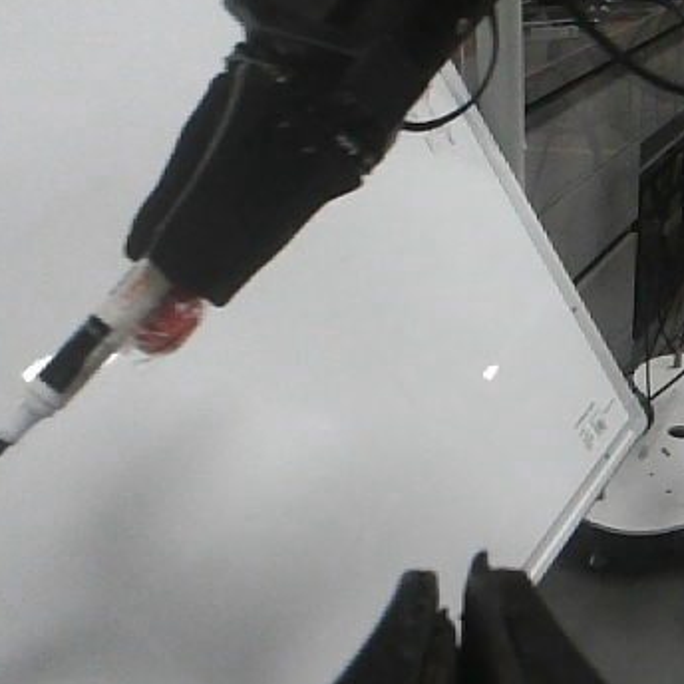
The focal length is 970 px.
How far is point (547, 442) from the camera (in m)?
0.769
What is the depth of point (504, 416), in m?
0.731
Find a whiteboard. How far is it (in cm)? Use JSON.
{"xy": [84, 621], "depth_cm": 44.0}
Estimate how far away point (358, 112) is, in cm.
32.6
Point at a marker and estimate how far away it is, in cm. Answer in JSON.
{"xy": [142, 291], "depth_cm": 33.1}
